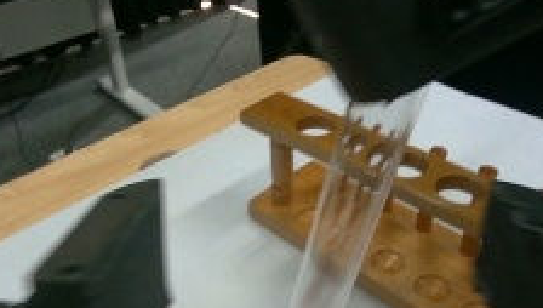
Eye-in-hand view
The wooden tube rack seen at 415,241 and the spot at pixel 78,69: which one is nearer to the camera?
The closer one is the wooden tube rack seen at 415,241.
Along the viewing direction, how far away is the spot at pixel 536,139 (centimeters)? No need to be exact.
I'd say 43 cm.
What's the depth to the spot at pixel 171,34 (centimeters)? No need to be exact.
The camera is 234 cm from the spot at pixel 171,34.
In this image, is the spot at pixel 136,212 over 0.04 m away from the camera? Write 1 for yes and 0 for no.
1
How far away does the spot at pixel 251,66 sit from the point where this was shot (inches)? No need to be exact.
It's about 81 in away.
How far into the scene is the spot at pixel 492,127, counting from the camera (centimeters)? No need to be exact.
45 cm, roughly.
